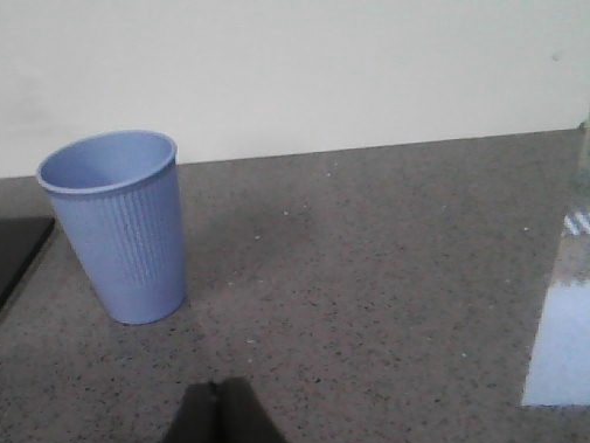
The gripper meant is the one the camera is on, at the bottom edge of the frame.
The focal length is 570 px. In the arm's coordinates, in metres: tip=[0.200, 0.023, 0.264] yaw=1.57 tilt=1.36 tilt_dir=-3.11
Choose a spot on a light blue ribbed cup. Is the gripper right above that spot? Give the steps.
Light blue ribbed cup: at (131, 209)
Going straight down, the gripper lands: below the image
Gap right in the image ~ -0.052 m
Gap up in the image ~ 0.198 m
Image right, in the arm's axes = (cos(yaw), sin(yaw)) = (cos(1.57), sin(1.57)) = (0.001, 1.000)
Image up, in the arm's axes = (-sin(yaw), cos(yaw)) = (-1.000, 0.001)
Move = gap right * image right + gap up * image up = -0.052 * (0.001, 1.000) + 0.198 * (-1.000, 0.001) = (-0.198, -0.052) m
New position = tip + move = (0.200, 0.023) + (-0.198, -0.052) = (0.002, -0.029) m
Length of the move = sqrt((-0.198)**2 + (-0.052)**2) = 0.205 m
Lined up (within 0.02 m)? 0.205 >= 0.02, so no
